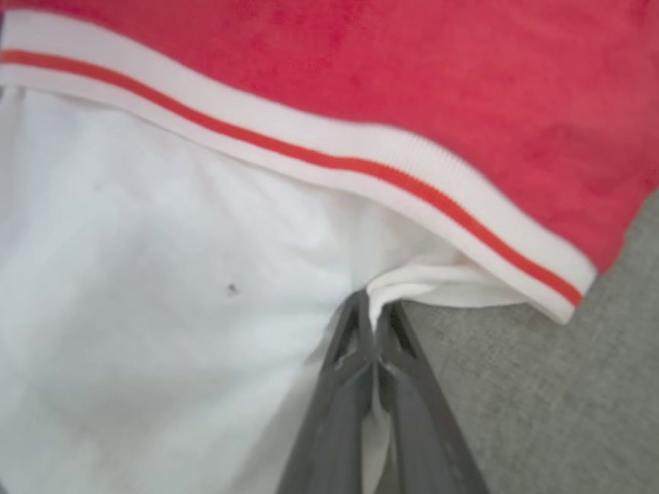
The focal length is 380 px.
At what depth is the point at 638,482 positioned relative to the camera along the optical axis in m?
0.078

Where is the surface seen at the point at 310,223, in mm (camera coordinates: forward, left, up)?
(100, 5, 6)

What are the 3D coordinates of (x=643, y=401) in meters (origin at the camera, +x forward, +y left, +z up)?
(0.082, -0.076, -0.038)

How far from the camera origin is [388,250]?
0.096 m

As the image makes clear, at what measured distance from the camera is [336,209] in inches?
4.00

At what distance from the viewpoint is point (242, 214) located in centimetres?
10.2

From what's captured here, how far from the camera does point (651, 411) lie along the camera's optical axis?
0.266ft

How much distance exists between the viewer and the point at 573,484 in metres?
0.078

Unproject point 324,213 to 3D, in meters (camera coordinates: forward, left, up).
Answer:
(0.101, 0.001, 0.009)

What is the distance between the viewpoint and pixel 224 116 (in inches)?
4.21

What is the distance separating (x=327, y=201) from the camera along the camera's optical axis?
0.103m

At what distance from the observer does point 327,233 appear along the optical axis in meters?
0.099
